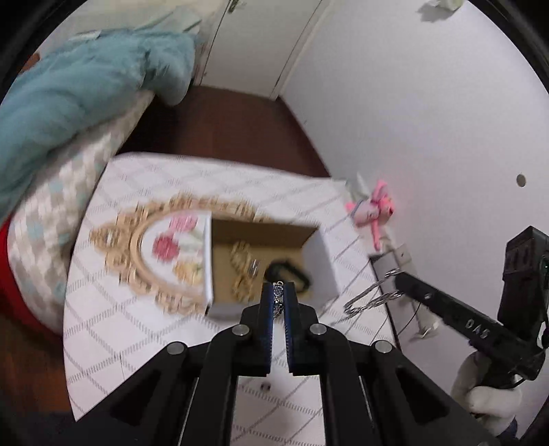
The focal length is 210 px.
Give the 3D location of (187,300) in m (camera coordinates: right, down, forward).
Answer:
(-0.121, 0.091, 0.258)

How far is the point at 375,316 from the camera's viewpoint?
366 mm

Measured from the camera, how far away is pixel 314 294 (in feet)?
1.086

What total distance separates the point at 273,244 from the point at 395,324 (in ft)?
2.791

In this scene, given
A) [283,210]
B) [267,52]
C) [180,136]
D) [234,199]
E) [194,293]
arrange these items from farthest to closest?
1. [267,52]
2. [180,136]
3. [283,210]
4. [234,199]
5. [194,293]

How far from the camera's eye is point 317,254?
0.334 meters

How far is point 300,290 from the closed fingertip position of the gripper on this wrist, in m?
0.212

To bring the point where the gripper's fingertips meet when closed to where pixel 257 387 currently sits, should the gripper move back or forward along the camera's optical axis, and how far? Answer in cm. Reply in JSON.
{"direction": "forward", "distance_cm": 9.4}

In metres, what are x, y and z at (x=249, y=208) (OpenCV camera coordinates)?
(-0.050, -0.046, 0.394)

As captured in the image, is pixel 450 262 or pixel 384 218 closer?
pixel 450 262

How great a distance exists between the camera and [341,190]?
39.25 inches

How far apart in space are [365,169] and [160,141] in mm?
1183

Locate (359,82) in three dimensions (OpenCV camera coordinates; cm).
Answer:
(51.6, -93.7, 98.9)

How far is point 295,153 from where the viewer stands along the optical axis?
148.6 centimetres

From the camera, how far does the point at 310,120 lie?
59.63 inches

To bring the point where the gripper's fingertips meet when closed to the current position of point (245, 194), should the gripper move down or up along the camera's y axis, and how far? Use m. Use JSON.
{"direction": "up", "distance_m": 0.113}

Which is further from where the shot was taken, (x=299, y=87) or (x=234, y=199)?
(x=299, y=87)

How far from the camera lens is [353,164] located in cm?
111.1

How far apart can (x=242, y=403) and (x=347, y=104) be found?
148.0 cm

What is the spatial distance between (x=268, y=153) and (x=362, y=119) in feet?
2.133

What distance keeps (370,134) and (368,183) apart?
277mm

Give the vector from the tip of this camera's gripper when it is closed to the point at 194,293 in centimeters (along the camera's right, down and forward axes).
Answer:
(-11.3, 4.8, 13.7)

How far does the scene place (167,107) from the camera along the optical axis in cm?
124.5

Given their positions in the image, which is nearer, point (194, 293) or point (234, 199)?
point (194, 293)

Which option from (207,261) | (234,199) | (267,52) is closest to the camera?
(207,261)

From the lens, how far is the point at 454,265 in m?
0.594

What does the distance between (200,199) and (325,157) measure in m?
1.204
